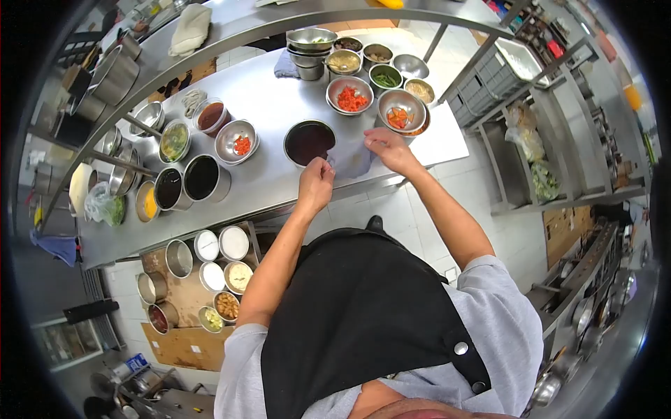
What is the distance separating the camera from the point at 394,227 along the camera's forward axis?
157.4cm

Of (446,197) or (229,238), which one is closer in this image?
(446,197)

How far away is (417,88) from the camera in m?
0.67

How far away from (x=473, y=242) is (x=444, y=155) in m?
0.47

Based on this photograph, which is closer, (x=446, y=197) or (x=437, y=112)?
(x=446, y=197)

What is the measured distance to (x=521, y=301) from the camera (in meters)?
0.19

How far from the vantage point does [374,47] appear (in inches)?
26.48

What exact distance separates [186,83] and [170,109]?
1.70 m

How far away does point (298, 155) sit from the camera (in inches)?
30.13

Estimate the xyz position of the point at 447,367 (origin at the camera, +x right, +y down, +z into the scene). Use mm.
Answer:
(109, 157, 153)

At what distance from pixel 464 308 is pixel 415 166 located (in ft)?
0.99

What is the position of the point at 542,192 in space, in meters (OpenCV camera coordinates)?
(1.444, -0.130, 1.000)

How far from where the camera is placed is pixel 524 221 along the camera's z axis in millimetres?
1547

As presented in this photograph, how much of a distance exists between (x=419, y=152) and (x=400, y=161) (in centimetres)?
35.8

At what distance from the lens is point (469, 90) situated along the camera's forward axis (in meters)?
1.29

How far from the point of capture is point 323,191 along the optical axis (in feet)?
1.47

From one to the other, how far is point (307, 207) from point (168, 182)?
0.59 metres

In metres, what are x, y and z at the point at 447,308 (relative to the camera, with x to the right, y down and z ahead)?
(0.130, 0.117, 0.216)

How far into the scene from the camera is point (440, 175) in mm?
1672

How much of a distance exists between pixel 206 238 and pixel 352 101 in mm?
736
